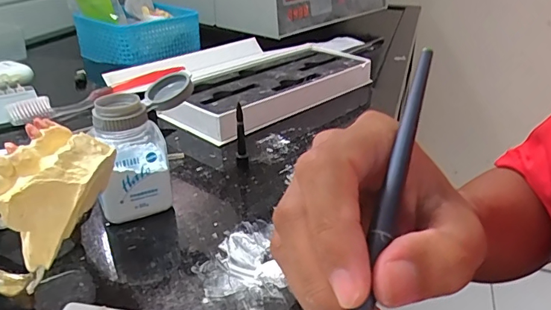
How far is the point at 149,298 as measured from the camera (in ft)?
0.70

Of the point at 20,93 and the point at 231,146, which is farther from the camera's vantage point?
the point at 20,93

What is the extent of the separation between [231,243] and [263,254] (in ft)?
0.07

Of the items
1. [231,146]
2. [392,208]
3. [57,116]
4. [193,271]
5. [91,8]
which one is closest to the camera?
[392,208]

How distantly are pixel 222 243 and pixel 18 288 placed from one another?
99 millimetres

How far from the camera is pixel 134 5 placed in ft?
2.07

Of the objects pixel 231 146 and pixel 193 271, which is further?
pixel 231 146

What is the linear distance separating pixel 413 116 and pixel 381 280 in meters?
0.07

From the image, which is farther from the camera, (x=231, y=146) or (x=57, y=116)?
(x=57, y=116)

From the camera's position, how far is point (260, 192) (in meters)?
0.30

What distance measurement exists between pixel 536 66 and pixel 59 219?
3.768 ft

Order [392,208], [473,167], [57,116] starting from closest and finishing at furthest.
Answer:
[392,208] → [57,116] → [473,167]

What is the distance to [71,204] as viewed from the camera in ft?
0.59

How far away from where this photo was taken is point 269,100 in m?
0.38

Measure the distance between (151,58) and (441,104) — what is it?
76.3cm

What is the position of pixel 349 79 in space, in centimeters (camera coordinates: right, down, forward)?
(7.4, -7.6, 45.2)

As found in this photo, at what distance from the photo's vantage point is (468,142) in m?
1.13

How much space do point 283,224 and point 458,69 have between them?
1031 mm

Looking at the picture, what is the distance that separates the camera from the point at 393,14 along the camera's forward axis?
91.9 centimetres

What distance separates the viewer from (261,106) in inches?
14.71

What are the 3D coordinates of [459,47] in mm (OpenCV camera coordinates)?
(431, -252, 1051)

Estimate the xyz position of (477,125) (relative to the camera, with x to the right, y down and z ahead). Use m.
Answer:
(0.500, -0.074, 1.109)

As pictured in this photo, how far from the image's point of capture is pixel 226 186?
0.30m
